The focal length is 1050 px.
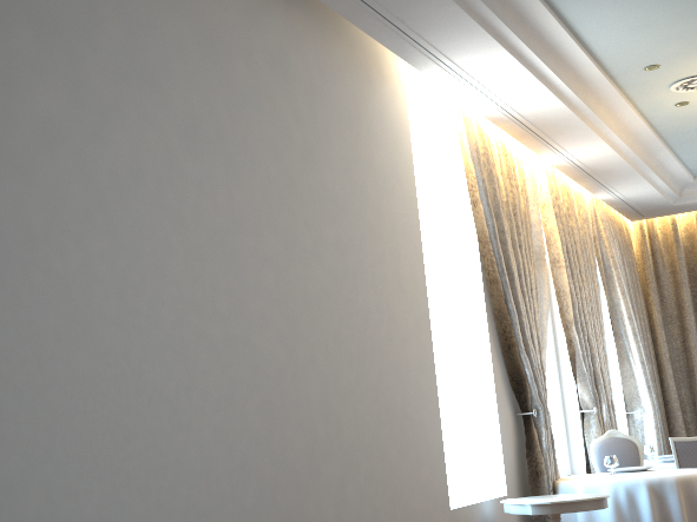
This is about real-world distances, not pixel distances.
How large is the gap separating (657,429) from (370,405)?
7.76 metres

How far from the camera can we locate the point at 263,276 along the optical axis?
5832 mm

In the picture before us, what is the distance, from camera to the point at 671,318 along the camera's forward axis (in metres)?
15.0

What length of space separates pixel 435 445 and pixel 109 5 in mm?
4243

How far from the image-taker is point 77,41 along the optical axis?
4.62m

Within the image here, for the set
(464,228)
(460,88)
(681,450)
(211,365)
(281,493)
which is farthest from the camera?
(681,450)

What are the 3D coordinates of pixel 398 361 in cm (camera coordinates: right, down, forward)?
(34, 70, 737)

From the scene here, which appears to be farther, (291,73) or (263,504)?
(291,73)

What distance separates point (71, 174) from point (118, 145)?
0.40m

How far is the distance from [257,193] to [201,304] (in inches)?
37.5

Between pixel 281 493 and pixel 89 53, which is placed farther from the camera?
pixel 281 493

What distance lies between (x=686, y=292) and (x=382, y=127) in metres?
8.32

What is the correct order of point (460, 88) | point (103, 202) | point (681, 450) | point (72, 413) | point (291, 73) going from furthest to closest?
1. point (681, 450)
2. point (460, 88)
3. point (291, 73)
4. point (103, 202)
5. point (72, 413)

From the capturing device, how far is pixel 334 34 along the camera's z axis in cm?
726

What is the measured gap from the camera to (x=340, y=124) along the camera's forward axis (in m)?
7.11

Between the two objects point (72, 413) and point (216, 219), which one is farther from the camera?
point (216, 219)

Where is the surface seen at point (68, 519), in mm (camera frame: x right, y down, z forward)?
(-1114, 1031, 4112)

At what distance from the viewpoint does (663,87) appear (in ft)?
32.7

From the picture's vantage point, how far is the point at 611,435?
1080cm

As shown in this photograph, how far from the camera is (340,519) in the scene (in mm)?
6217

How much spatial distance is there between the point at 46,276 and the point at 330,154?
9.88 ft

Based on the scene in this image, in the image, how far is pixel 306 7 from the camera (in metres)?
6.90

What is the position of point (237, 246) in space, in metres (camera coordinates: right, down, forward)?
(-0.60, -0.08, 5.62)
